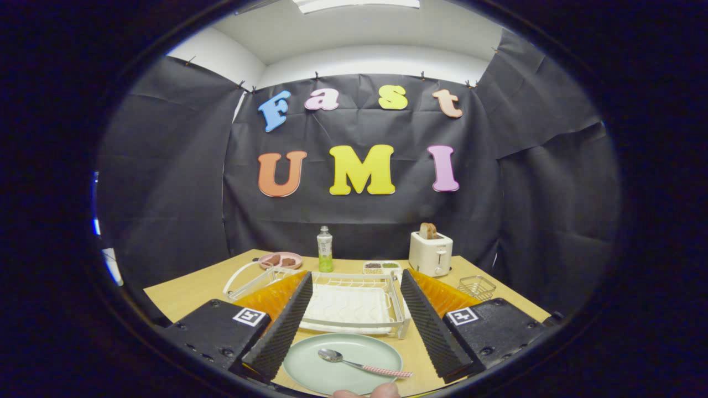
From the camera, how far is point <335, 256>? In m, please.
0.945 m

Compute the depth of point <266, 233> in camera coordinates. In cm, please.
95.9 cm

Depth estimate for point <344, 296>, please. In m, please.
0.457 m

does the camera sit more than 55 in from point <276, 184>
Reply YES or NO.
NO

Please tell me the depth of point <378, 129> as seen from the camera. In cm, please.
92.3 cm

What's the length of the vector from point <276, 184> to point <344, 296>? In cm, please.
80.1 cm

